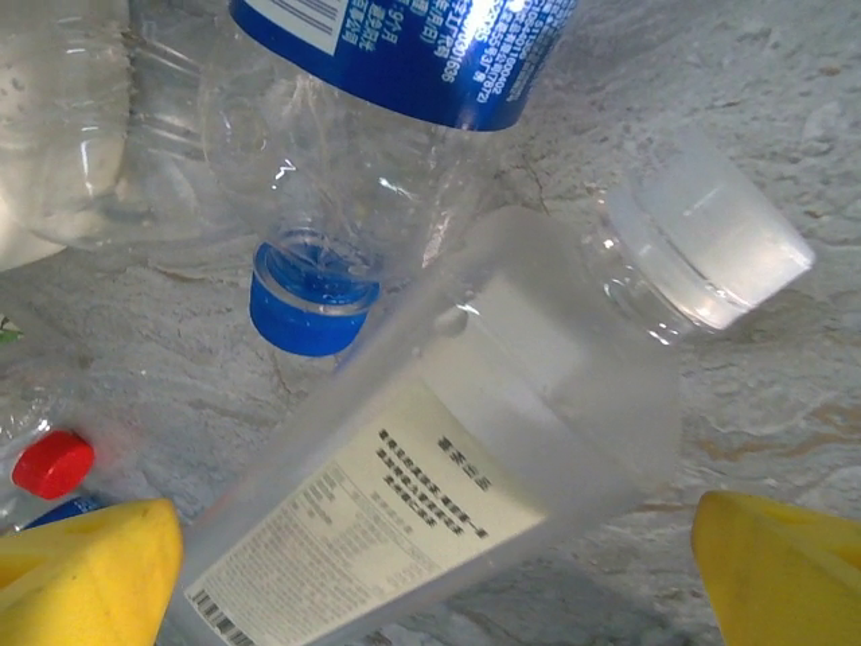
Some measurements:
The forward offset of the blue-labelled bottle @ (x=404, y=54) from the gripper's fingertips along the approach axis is 1.5 centimeters.
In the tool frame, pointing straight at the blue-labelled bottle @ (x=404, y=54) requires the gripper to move up.
